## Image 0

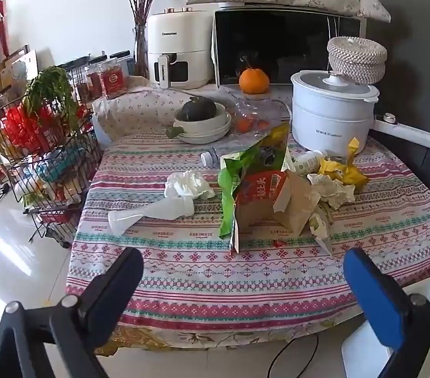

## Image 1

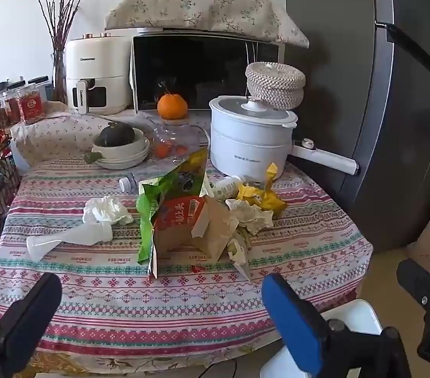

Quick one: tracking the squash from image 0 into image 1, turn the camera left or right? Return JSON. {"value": "left"}
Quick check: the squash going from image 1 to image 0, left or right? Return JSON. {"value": "right"}
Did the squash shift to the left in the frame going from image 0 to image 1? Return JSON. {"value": "yes"}
